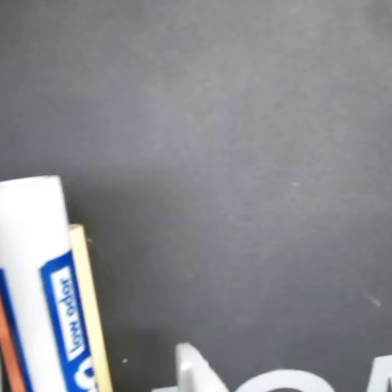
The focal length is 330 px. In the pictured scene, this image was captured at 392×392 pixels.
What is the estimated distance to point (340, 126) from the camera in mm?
91

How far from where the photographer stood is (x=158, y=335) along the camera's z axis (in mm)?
97

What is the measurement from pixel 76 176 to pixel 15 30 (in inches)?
1.50

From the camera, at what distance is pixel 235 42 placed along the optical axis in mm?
84

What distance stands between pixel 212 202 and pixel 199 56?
0.123 ft

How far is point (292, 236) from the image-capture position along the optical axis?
3.77 inches

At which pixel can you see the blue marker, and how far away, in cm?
(35, 297), 6.4 cm

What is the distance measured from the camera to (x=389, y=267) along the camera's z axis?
3.97 inches

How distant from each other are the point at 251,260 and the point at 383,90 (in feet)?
0.182

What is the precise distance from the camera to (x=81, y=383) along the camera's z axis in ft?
0.239

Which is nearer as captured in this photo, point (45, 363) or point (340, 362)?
point (45, 363)

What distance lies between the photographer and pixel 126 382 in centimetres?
9.9

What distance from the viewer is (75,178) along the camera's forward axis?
0.280 feet

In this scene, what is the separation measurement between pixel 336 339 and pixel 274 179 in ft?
0.176

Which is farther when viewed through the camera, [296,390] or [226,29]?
[296,390]

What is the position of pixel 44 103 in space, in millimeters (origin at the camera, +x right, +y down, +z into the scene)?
(-39, -24, 81)

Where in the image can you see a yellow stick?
(90,325)

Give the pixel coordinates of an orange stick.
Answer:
[3, 340]

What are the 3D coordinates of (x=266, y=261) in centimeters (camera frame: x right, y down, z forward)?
(2.0, 1.9, 9.6)
